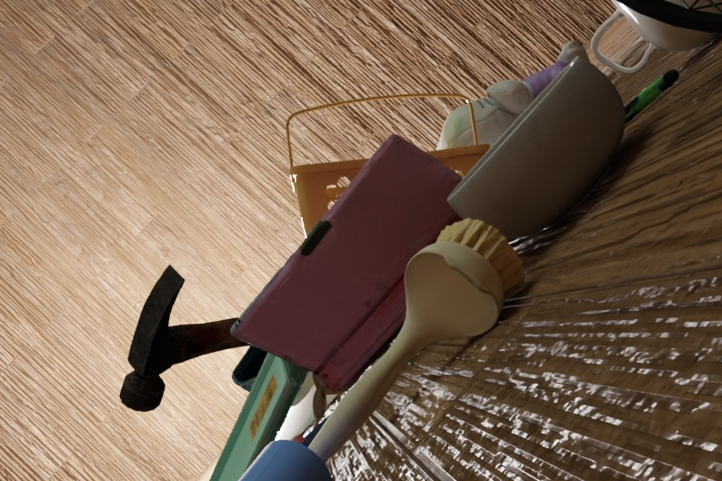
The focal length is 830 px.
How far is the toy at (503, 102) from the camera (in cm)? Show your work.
Edge pixels: (437, 149), (586, 51)
Actual size ≈ 21.1 cm
Size in the image = √((586 - 437)² + (149 - 51)²) = 178 px
Depth = focal length · actual size / size in the image = 830 · 21.1 / 178 = 98.4 cm
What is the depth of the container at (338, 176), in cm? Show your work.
Edge pixels: (289, 176), (475, 114)
Actual size ≈ 18.9 cm
Size in the image = √((475 - 289)² + (176 - 114)²) = 196 px
Depth = focal length · actual size / size in the image = 830 · 18.9 / 196 = 80.0 cm
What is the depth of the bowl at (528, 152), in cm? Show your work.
Edge pixels: (597, 68), (462, 218)
Actual size ≈ 13.4 cm
Size in the image = √((597 - 462)² + (218 - 68)²) = 202 px
Depth = focal length · actual size / size in the image = 830 · 13.4 / 202 = 55.1 cm
